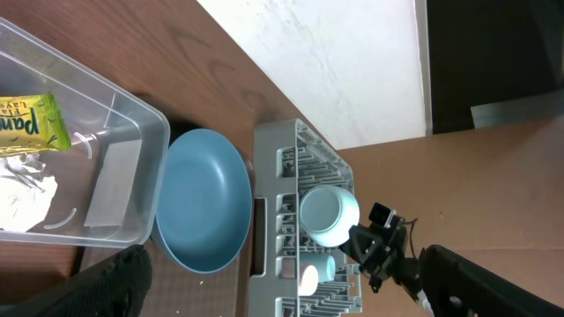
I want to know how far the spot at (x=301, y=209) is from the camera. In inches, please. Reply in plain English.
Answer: Roughly 21.6 inches.
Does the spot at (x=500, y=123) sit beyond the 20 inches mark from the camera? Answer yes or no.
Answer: yes
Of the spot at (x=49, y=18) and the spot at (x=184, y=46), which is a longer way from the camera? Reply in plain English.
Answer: The spot at (x=184, y=46) is further.
